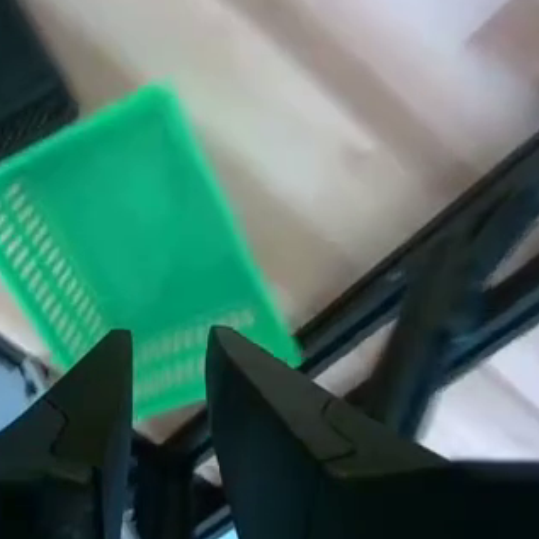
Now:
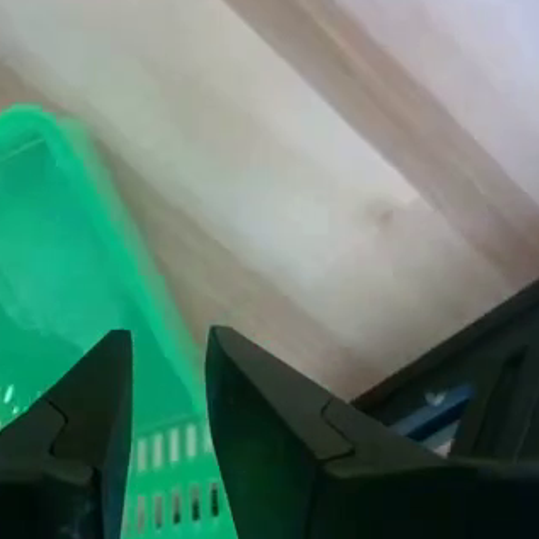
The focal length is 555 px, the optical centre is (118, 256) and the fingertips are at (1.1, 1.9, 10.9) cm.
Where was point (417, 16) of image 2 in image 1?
[369, 32]
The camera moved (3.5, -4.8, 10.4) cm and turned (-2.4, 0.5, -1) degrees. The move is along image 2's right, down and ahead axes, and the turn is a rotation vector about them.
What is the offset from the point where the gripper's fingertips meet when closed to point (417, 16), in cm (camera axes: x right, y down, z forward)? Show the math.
In image 1: (369, 32)
Lens distortion: small
With the camera's turn undone = (369, 32) rotated by (2.4, -0.5, 1) degrees = (372, 10)
Parallax in x = 372 - 417 = -45 px
Pixels from centre = 372 - 118 = 254 px
Depth = (focal length · move right - pixels from centre · move ahead) / parallax = (555 · 3.5 - 254 · 10.4) / (-45) = (1942.5 - 2641.6) / (-45) = -699.1 / (-45) = 15.5 cm
Right of the camera ≈ 8.4 cm
Down from the camera ≈ -6.9 cm
Offset = (right, down, depth) - fingertips = (8.4, -6.9, 15.5) - (1.1, 1.9, 10.9) = (7.3, -8.8, 4.6) cm
Between the fingers? no
